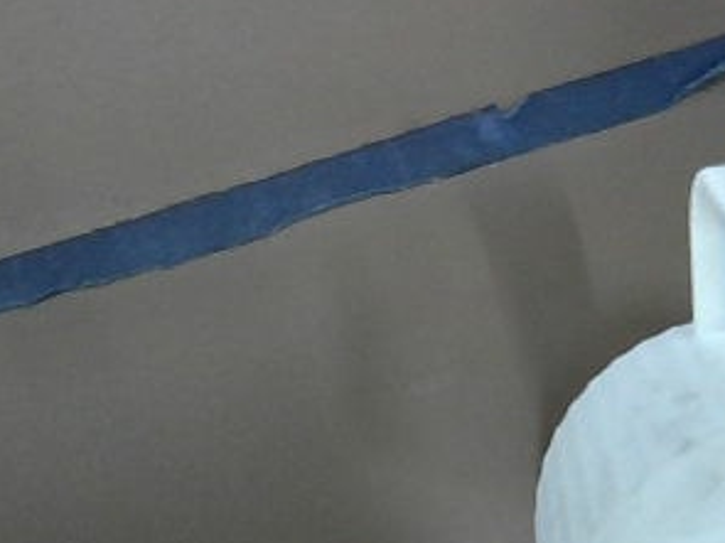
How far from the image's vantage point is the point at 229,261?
213 millimetres

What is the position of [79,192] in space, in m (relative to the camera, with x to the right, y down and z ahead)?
(-0.050, -0.014, 0.213)

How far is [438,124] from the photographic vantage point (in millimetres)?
209

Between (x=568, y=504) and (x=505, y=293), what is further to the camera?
(x=505, y=293)

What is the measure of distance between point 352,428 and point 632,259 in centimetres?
6.1

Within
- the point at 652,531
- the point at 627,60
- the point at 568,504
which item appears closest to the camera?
the point at 652,531

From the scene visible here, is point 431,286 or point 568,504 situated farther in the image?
point 431,286

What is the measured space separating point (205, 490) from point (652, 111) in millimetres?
108

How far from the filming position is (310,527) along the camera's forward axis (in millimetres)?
216

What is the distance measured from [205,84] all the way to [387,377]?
0.062 metres

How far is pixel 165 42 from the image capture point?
0.689 ft

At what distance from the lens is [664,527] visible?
0.138 meters

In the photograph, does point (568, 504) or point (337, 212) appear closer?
point (568, 504)

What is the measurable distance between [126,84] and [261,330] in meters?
0.049

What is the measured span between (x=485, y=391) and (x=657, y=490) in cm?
6.7

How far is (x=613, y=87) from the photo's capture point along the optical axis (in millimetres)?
208

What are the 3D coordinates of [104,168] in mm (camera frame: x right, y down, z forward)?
(-46, -18, 212)

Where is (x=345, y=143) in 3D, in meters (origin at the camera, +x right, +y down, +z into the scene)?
(-0.003, -0.023, 0.210)

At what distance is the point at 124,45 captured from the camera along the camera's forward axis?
0.690 ft

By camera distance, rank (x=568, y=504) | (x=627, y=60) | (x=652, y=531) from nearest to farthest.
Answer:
(x=652, y=531)
(x=568, y=504)
(x=627, y=60)

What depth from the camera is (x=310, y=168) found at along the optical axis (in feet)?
0.692

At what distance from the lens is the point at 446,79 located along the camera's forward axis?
0.209 meters

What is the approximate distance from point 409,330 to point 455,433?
0.070ft
